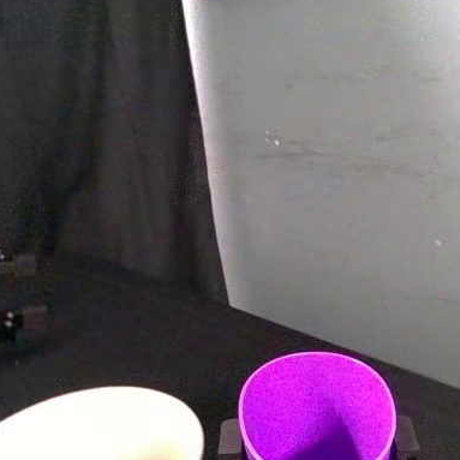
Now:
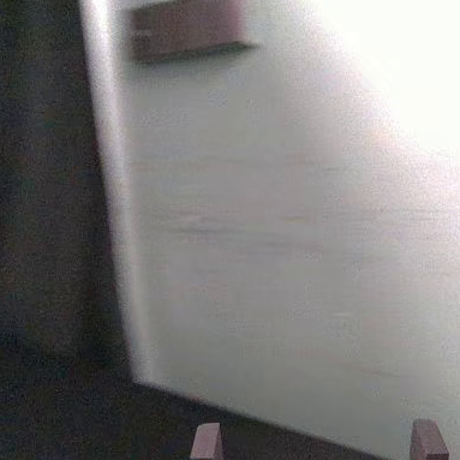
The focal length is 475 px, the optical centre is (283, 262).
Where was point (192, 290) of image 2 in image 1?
[278, 216]
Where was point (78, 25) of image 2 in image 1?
out of view
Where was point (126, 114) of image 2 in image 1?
[210, 33]
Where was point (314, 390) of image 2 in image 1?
[401, 321]
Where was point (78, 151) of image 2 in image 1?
[164, 74]
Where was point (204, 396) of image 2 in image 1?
[289, 323]
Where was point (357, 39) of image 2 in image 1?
out of view
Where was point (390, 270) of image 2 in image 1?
out of view
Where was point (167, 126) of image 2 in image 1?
[251, 43]
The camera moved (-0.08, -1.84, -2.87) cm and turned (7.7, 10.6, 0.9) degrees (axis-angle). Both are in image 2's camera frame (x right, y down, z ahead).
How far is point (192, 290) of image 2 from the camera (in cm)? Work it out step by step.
In image 1: (278, 216)
Lens distortion: small
Corrected for the turn = (278, 216) rotated by (-7.7, -10.6, -0.9) degrees = (189, 281)
Shift in y = 281 − 290 = -9 px, too small to triangulate
Depth ≈ 92.0 cm
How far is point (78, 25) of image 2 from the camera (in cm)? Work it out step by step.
In image 1: out of view, so can't triangulate
Depth ≈ 84.6 cm
